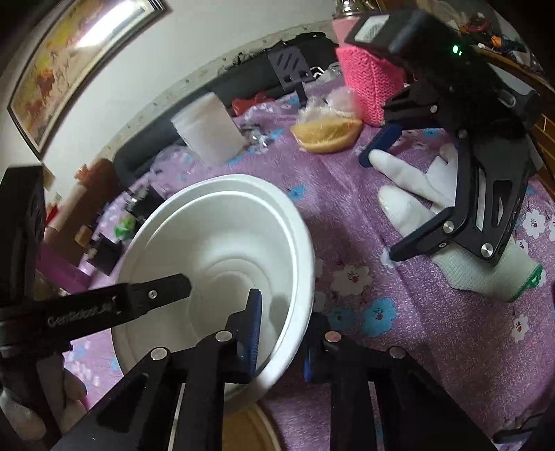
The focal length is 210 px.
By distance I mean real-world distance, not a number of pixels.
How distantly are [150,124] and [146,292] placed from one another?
154.0 centimetres

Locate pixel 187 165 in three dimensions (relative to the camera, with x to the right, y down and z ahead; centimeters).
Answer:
(-17.1, -14.6, 38.1)

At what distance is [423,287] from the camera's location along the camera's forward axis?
0.113m

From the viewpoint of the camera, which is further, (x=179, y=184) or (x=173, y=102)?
(x=173, y=102)

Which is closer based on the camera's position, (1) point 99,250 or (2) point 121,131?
(1) point 99,250

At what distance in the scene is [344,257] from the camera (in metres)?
0.152

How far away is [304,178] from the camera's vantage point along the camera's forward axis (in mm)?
221

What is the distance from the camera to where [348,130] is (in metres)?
0.217

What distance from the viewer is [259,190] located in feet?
0.417

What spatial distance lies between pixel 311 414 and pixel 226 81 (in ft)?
4.634

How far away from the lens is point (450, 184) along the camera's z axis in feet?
0.376

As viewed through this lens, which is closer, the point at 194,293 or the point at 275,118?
the point at 194,293

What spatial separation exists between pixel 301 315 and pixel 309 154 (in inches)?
8.56

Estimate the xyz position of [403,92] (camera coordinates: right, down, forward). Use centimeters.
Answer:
(12.4, -14.1, 14.0)

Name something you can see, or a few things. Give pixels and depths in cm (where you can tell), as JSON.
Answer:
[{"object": "cream dish", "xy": [250, 430]}, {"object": "white foam bowl", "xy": [222, 222], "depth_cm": 16.0}]

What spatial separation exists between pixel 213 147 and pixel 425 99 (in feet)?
0.938

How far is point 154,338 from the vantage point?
12.8 cm

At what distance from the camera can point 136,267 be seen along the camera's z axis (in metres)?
0.146
